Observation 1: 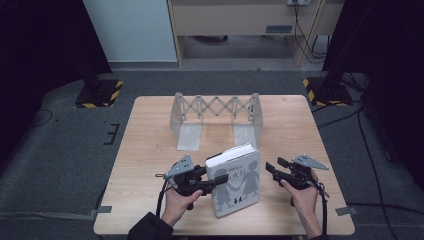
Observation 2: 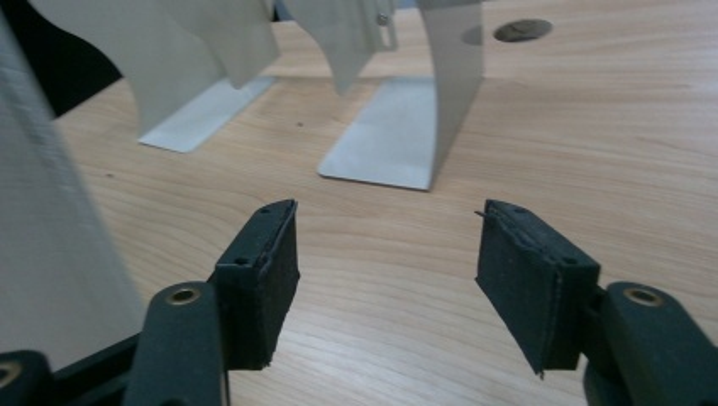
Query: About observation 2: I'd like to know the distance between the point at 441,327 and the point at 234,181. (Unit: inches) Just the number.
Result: 7.4
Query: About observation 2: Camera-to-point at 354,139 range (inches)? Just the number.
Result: 10.6
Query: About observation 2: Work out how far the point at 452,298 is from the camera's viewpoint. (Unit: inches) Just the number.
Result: 6.5
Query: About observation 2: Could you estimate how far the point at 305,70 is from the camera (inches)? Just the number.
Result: 15.4
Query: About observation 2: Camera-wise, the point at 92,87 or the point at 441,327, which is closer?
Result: point at 441,327
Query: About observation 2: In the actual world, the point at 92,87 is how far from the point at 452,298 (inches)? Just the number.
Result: 32.8
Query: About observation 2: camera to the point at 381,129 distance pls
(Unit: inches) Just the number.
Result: 10.6
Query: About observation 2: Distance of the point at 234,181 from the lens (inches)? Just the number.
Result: 10.9
